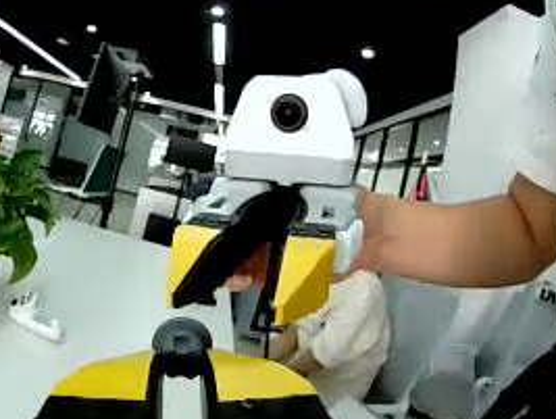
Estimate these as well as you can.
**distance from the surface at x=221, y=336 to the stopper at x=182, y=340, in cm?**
~83 centimeters.

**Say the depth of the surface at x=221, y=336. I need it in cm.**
~92 centimeters.

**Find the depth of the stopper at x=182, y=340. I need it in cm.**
~12 centimeters.

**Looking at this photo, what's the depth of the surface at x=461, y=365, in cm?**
~184 centimeters.

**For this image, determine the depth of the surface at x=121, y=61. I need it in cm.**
~192 centimeters.

